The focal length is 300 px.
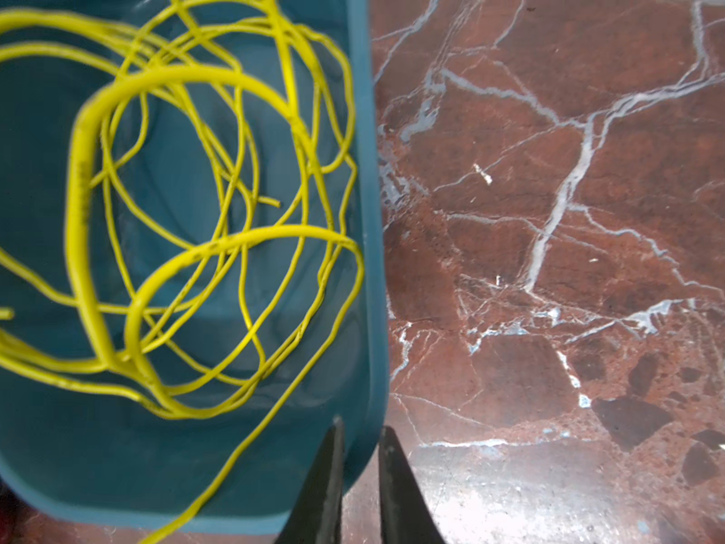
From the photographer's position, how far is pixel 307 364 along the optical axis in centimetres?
15.9

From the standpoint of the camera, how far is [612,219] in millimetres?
144

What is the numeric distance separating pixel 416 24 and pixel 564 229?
0.121m

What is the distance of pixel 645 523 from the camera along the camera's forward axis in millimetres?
143

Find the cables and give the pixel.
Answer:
(78,211)

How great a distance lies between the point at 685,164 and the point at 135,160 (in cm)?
27.6

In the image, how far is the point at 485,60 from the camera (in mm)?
151

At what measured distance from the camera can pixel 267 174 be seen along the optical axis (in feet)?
0.527

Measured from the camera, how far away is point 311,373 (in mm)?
160

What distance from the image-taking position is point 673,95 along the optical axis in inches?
5.49

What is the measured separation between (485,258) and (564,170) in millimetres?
53

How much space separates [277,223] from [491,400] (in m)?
0.137

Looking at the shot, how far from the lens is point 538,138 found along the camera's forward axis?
0.148 meters

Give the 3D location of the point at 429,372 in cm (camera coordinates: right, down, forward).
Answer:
(3.5, 4.8, 15.7)

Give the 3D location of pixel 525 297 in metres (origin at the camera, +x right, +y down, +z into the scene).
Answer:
(0.080, 0.012, 0.150)
